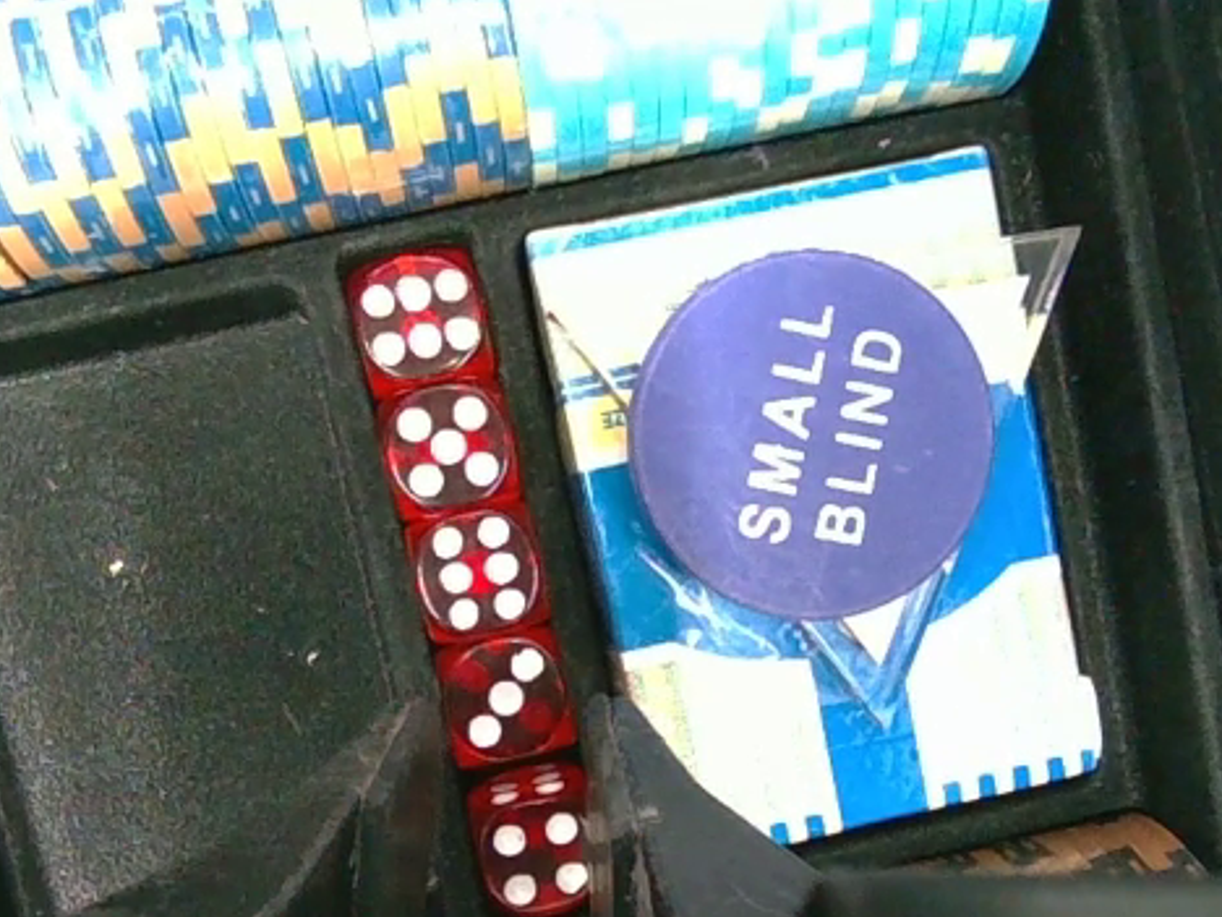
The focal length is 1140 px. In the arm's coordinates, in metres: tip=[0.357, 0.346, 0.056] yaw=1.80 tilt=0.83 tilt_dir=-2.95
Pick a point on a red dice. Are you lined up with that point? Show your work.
Red dice: at (526, 805)
Going straight down, the gripper lands at: (503, 713)
Offset right in the image ~ 0.003 m
Offset up in the image ~ -0.013 m
Image right, in the arm's axes = (cos(yaw), sin(yaw)) = (cos(1.80), sin(1.80)) = (-0.227, 0.974)
Image up, in the arm's axes = (-sin(yaw), cos(yaw)) = (-0.974, -0.227)
Move = offset right * image right + offset up * image up = 0.003 * (-0.227, 0.974) + (-0.013) * (-0.974, -0.227) = (0.012, 0.006) m
Target = tip + move = (0.357, 0.346) + (0.012, 0.006) = (0.369, 0.352) m
Length of the move = sqrt(0.012**2 + 0.006**2) = 0.013 m
Lined up (within 0.02 m)? 0.013 < 0.02, so yes
